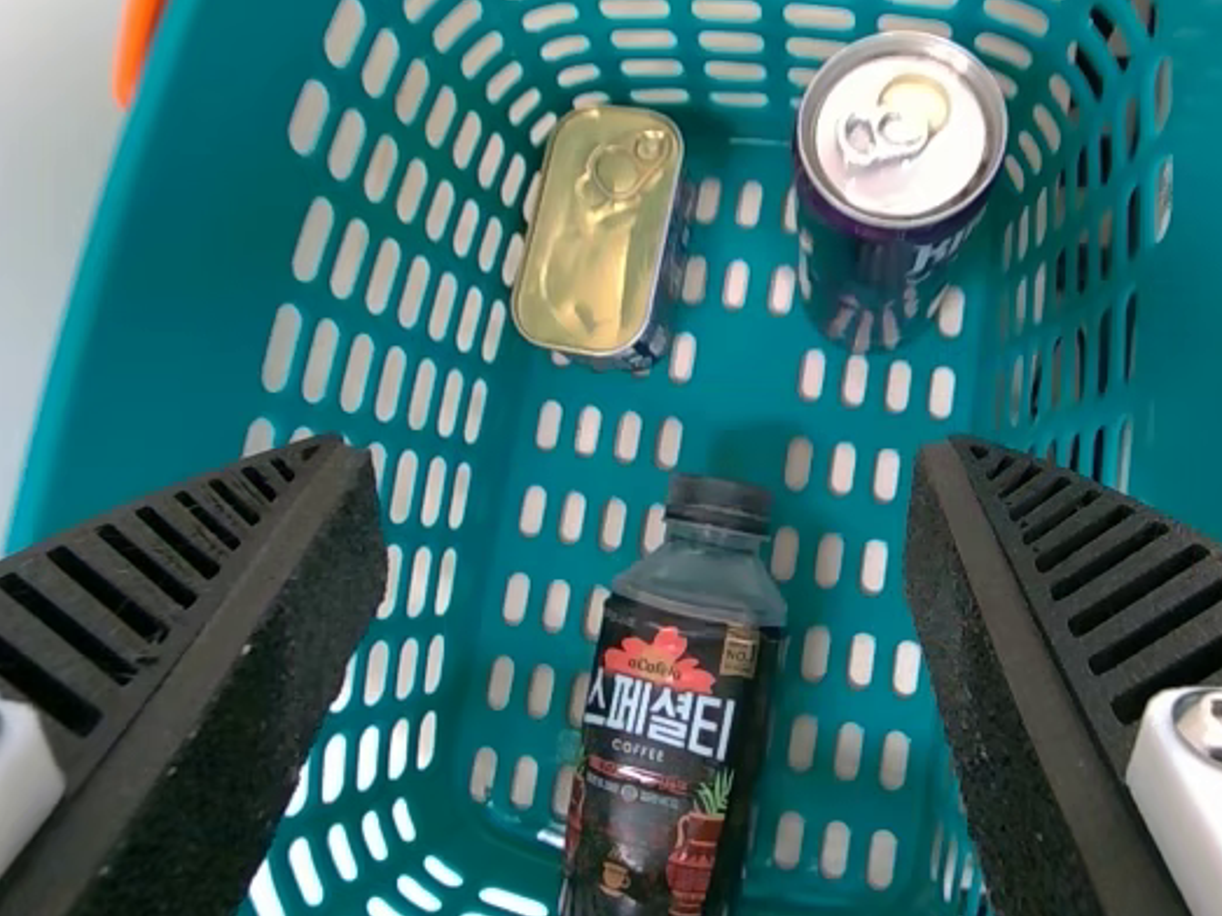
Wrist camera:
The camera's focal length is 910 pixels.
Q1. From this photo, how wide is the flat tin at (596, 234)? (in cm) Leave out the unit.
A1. 5.7

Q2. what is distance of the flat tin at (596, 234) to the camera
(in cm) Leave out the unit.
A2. 36.0

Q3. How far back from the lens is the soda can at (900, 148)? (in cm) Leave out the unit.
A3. 24.2

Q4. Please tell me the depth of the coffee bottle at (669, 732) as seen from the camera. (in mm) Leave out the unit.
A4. 303

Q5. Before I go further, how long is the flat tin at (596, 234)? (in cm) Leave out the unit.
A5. 10.5

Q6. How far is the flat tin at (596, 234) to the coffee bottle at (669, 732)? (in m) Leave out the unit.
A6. 0.186

